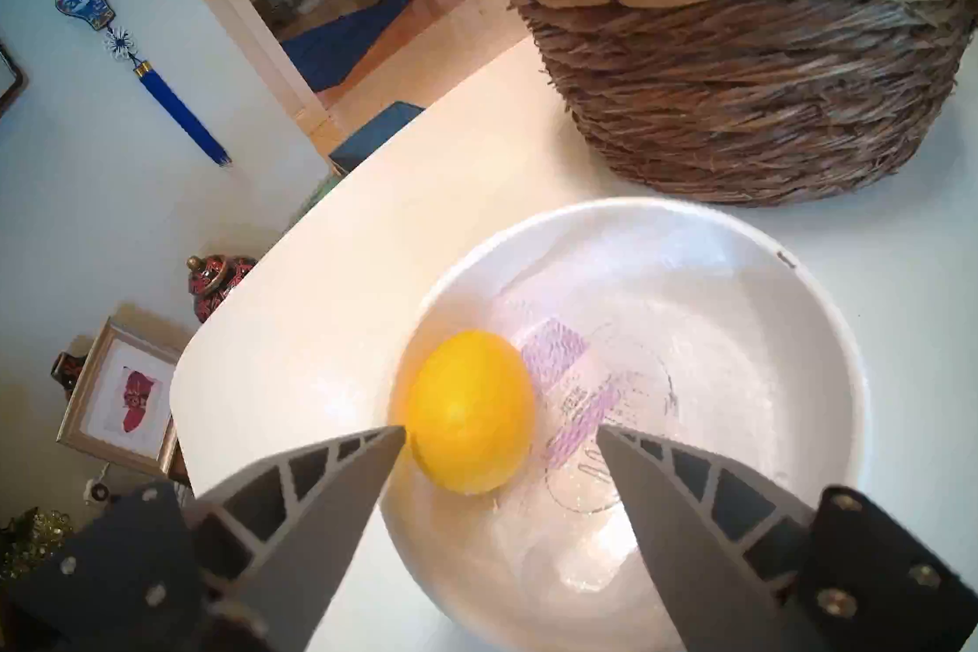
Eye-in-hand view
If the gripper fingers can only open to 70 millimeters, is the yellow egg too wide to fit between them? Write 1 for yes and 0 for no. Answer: 0
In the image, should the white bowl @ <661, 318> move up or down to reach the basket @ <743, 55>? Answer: up
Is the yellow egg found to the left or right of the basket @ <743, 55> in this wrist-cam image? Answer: left
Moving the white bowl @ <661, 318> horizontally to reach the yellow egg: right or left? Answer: left
